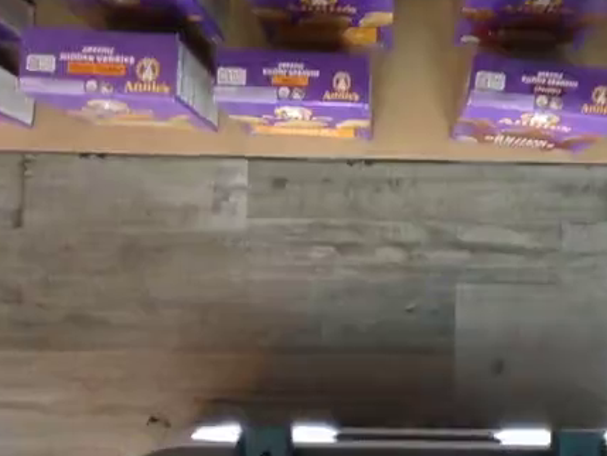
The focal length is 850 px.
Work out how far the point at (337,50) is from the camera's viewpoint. about 92.2 cm
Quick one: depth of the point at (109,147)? about 97.1 cm
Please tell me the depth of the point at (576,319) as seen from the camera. about 96.6 cm
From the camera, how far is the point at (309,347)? about 99.4 cm
